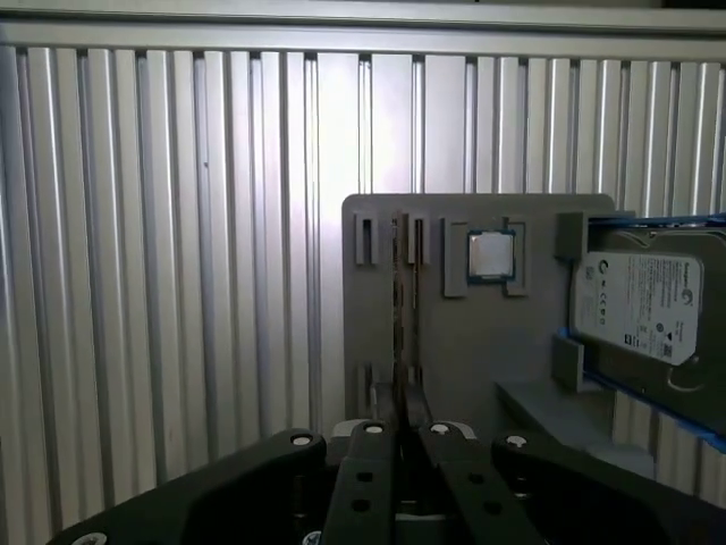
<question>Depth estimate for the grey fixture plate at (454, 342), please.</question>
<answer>approx. 33.5 centimetres</answer>
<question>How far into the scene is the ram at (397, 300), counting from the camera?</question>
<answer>approx. 32.6 centimetres</answer>
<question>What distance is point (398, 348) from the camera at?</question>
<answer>approx. 32.9 centimetres</answer>
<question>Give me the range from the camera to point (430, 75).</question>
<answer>approx. 32.4 centimetres</answer>
